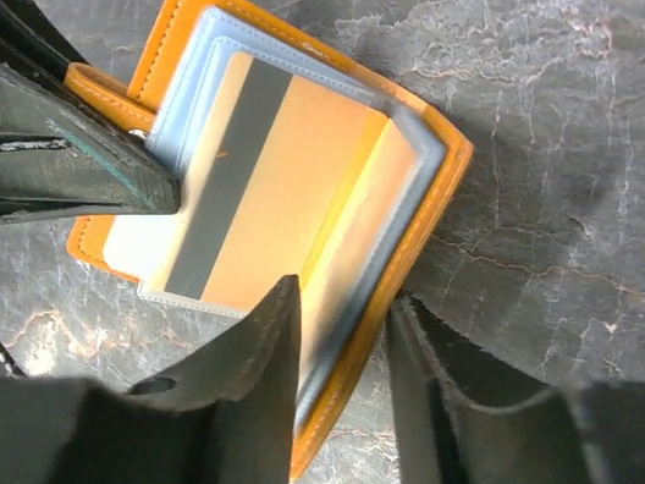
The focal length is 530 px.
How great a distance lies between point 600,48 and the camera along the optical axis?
143 millimetres

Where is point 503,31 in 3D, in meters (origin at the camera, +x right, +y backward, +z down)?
(0.056, -0.159, -0.065)

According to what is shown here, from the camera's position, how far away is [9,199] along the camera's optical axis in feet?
0.552

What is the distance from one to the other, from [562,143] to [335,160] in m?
0.067

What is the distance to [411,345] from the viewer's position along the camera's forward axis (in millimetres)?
96

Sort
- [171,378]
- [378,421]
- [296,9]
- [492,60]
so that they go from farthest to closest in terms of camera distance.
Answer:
[296,9] > [378,421] > [492,60] > [171,378]

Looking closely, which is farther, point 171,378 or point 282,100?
point 282,100

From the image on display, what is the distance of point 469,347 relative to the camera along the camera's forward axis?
0.302 ft

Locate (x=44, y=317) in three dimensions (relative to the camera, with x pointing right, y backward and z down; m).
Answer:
(-0.161, -0.315, 0.043)

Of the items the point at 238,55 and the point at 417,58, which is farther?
the point at 417,58

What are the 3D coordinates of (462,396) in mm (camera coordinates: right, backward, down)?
(18, -68, 20)

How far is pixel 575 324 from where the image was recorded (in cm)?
14.8

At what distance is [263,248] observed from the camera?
0.557 ft

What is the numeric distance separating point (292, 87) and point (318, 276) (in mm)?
56

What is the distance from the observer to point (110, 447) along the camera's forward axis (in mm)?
36

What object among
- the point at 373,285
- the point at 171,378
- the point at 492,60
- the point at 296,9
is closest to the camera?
the point at 171,378

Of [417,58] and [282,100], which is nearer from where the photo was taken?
[282,100]

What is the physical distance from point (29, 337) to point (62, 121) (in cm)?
22.0

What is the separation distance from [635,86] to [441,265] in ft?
0.250

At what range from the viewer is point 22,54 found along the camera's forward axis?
0.160 metres

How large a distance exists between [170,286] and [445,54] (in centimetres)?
11.8

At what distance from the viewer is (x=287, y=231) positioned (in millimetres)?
167

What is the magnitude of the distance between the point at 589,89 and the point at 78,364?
10.97 inches
